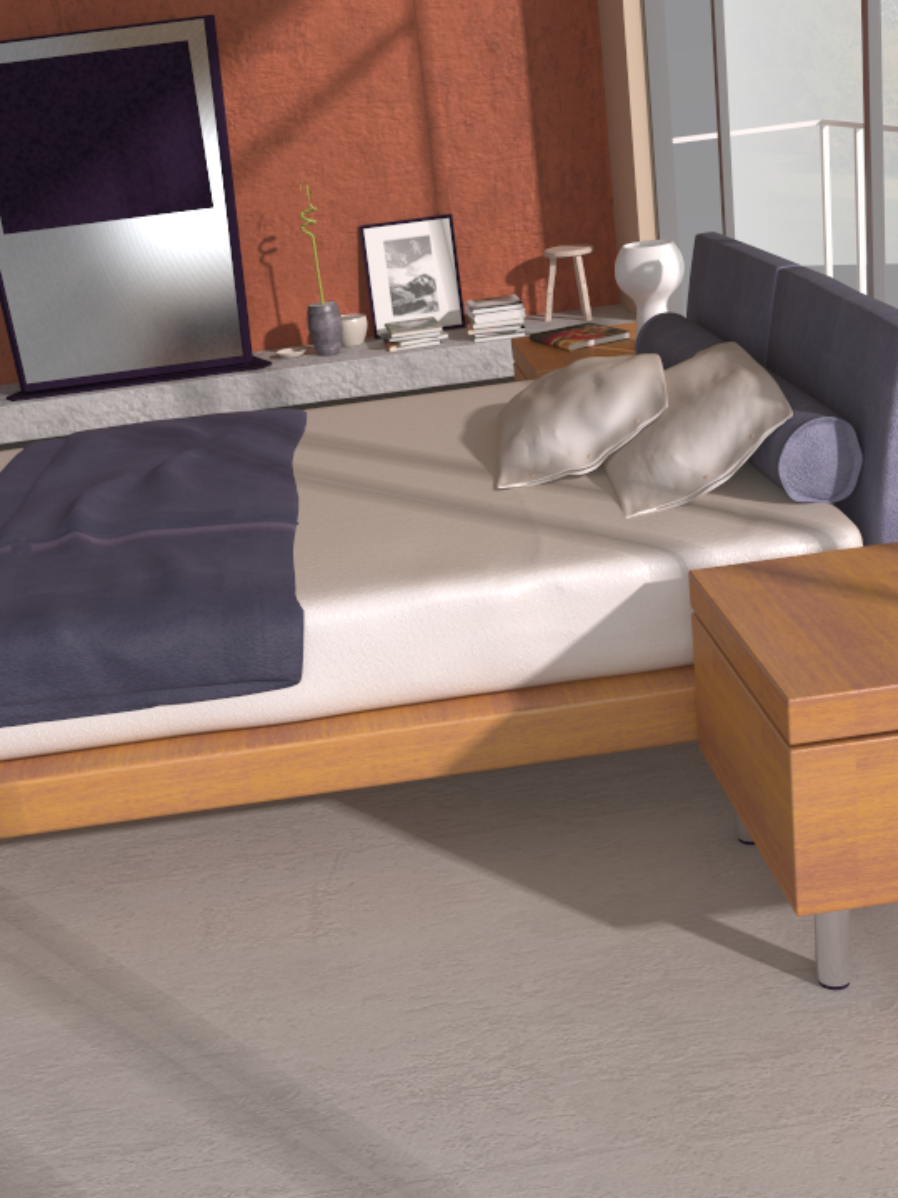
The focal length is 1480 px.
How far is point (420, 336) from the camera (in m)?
7.09
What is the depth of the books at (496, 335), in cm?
711.6
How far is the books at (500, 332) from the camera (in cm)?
711.6
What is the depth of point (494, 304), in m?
7.07
